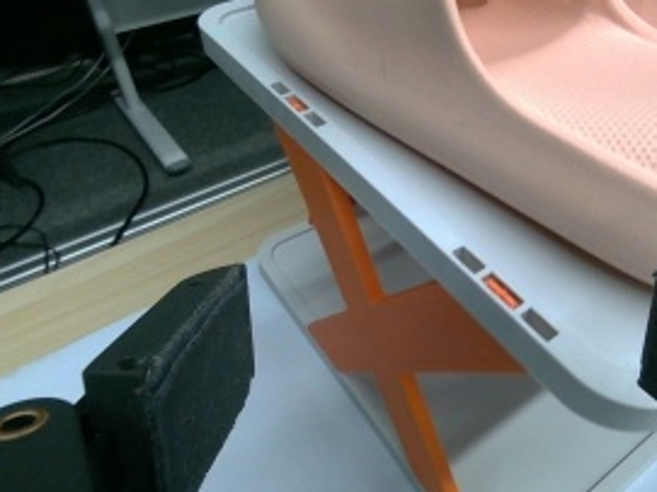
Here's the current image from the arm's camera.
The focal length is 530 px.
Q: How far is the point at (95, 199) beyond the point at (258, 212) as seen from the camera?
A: 1047 mm
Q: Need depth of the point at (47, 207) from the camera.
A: 1488 mm
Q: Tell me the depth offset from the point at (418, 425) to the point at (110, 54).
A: 1400 mm
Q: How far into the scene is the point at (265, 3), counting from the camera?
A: 215 mm
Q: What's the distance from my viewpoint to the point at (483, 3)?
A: 219 mm
